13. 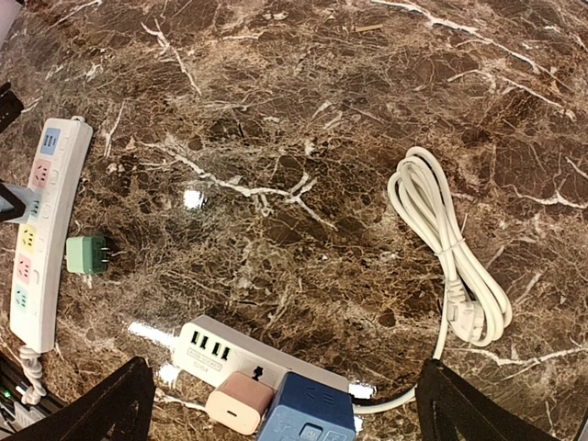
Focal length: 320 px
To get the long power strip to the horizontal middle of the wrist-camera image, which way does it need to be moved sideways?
Right
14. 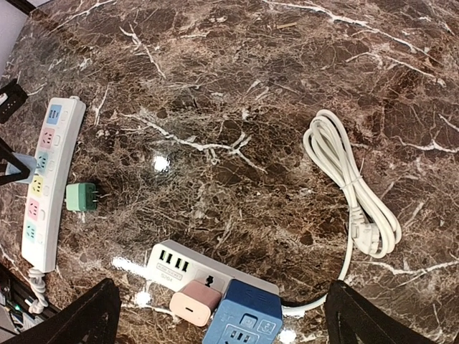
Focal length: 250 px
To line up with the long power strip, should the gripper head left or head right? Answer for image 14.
Left
